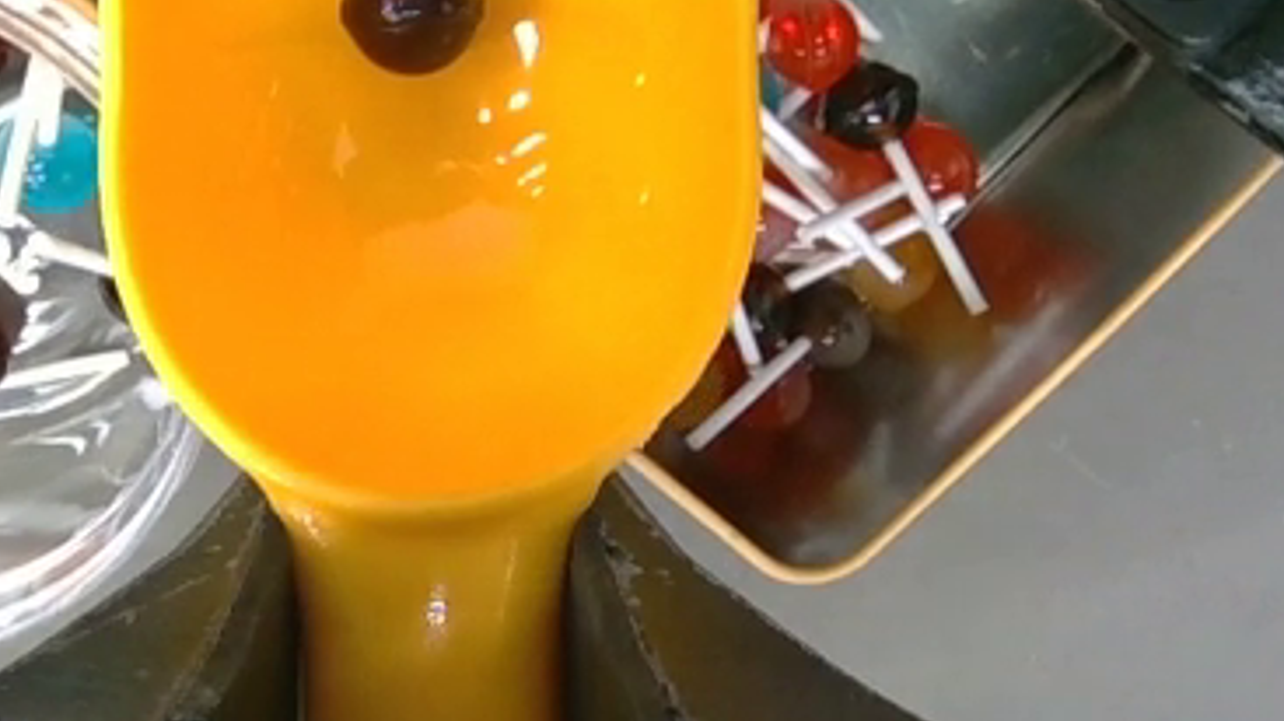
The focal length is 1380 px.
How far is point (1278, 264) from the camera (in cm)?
24.0
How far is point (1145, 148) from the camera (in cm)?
19.9
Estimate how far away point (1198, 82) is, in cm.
11.1
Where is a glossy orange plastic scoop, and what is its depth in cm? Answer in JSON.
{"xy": [442, 292], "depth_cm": 12.4}
